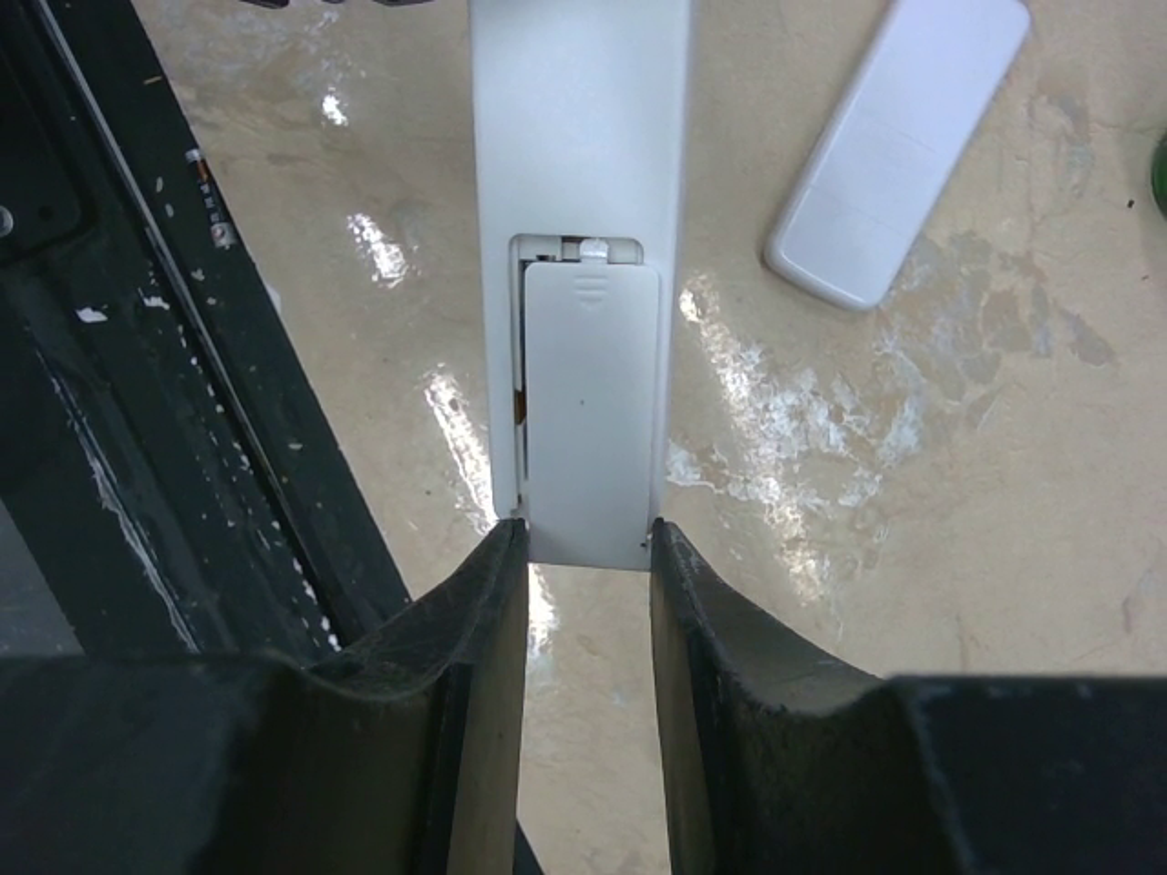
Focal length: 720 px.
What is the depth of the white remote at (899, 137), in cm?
29.5
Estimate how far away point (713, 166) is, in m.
0.304
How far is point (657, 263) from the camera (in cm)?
12.4
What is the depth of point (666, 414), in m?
0.137
